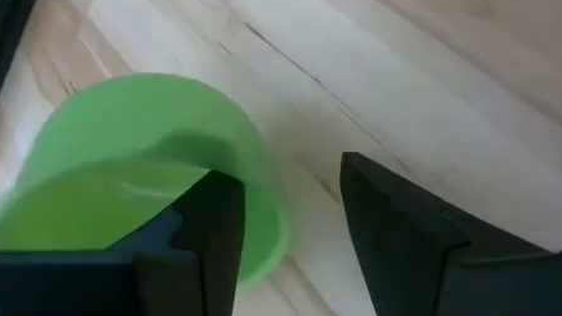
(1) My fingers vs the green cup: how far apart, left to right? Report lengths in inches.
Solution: 1.3 to the left
